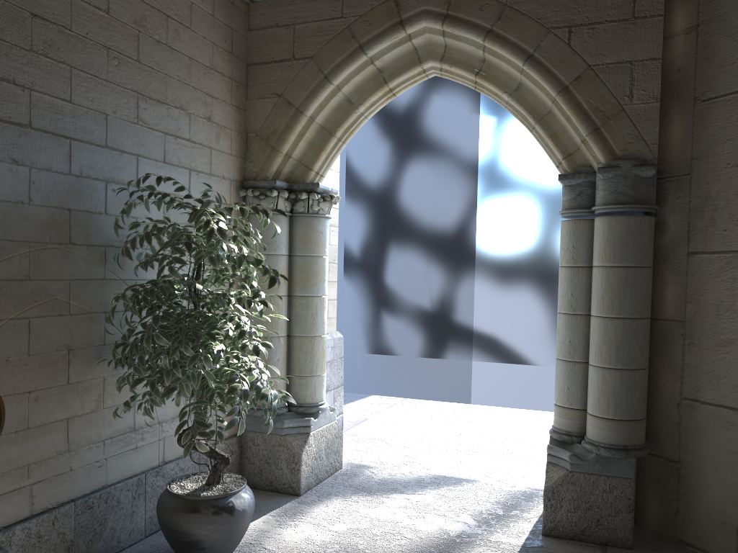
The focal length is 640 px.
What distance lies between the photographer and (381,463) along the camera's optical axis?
4164 mm

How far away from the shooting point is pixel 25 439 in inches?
91.0

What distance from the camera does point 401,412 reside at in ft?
18.9

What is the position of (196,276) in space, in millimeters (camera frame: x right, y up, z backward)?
(-711, 121, -2628)

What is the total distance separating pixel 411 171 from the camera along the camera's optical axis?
5.18 m

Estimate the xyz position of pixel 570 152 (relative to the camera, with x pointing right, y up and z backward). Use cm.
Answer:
(98, 75, -312)

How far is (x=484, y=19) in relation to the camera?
3.09 metres

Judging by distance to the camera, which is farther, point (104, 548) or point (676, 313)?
point (676, 313)

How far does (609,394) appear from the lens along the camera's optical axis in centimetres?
291

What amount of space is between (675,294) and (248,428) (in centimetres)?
233

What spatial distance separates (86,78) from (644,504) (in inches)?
125

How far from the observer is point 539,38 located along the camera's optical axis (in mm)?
2996

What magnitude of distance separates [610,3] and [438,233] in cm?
243

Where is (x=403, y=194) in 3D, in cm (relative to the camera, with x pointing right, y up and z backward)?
(28, 92, -521)

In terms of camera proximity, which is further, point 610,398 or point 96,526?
point 610,398

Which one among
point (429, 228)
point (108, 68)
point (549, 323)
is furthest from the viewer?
point (429, 228)

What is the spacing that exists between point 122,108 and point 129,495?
5.47 ft

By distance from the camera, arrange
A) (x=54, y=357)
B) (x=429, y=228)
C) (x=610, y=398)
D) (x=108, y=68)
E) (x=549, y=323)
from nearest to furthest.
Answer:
(x=54, y=357) < (x=108, y=68) < (x=610, y=398) < (x=549, y=323) < (x=429, y=228)

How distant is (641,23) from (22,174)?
8.61 ft

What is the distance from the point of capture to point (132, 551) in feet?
9.09

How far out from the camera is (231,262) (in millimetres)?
2633

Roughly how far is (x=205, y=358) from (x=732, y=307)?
2195 mm

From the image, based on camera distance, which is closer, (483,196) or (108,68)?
(108,68)
